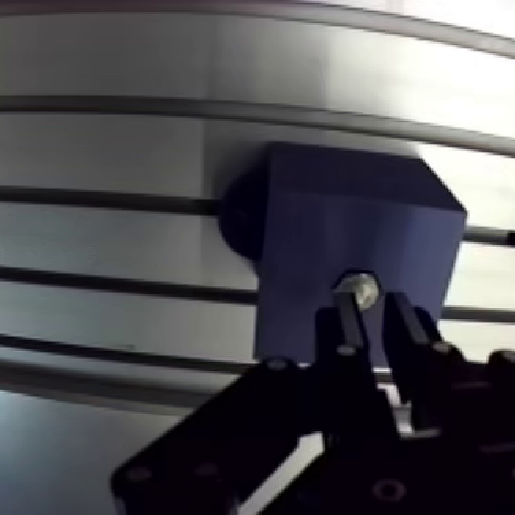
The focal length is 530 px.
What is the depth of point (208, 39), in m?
0.221
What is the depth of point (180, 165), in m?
0.249
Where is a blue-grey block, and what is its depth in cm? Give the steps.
Location: (366, 214)
Edges: (263, 250), (454, 265)
Size in pixels = √((454 - 263)² + (265 - 250)²) = 192 px
Real size ≈ 7.4 cm
Distance = focal length × real size / size in pixels = 530 × 7.4 / 192 = 20.4 cm
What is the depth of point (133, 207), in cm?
26.3
